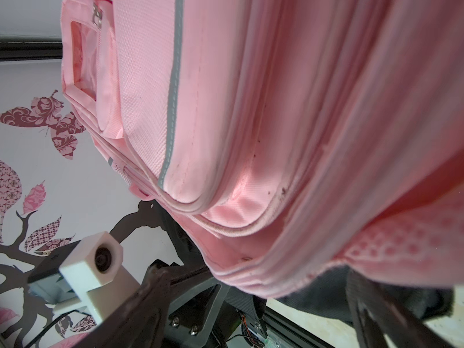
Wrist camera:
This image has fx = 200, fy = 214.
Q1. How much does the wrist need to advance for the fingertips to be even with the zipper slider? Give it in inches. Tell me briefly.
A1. About 5.8 inches, forward only.

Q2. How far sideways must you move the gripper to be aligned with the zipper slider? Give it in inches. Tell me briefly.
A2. Just about 5.9 inches to the left.

